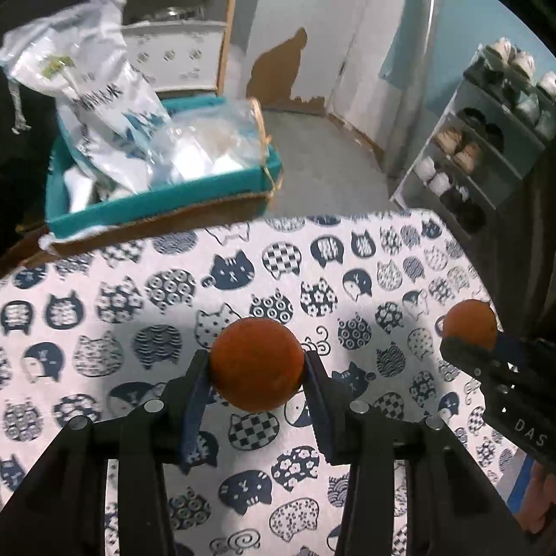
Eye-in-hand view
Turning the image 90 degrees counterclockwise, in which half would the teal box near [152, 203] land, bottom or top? Bottom.
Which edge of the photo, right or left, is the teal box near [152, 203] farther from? Right.
